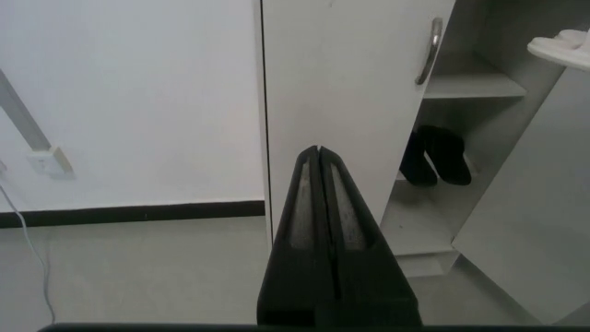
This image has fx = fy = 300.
**As a diptych made by cutting this image in two, which panel omits the plugged wall socket at (50,162), left or right?**
Right

**Would nudging the black slipper at (443,143) rightward in the camera's view give it more room from the plugged wall socket at (50,162)?**
Yes

**Would the plugged wall socket at (50,162) have a bigger row number than the handle at (437,22) in an image array where row 0 is the top?**
Yes

